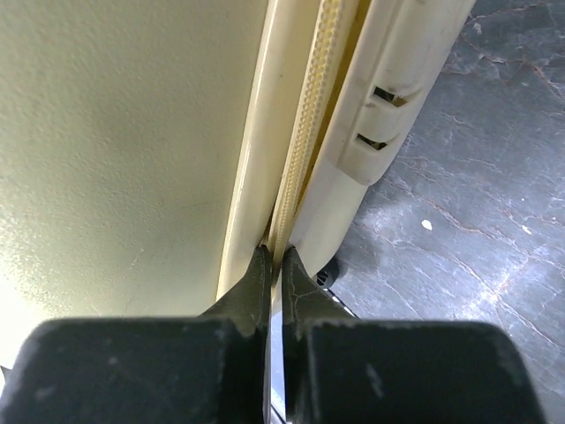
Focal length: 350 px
Ranking the spot at pixel x=266, y=46 and the spot at pixel x=309, y=171 by distance from the camera, which comes out farther?
The spot at pixel x=309, y=171.

Which is more close to camera, the spot at pixel x=418, y=144 or the spot at pixel x=531, y=197?
The spot at pixel x=531, y=197.

In this photo, does the spot at pixel x=223, y=314 lie less than 200 mm from the point the shot was taken from?
Yes.

Quick one: depth of the spot at pixel x=338, y=170, in mm?
119 mm.

Measure how far the spot at pixel x=309, y=171 and the spot at pixel x=338, y=170 are from each other. [mm]
15 mm.

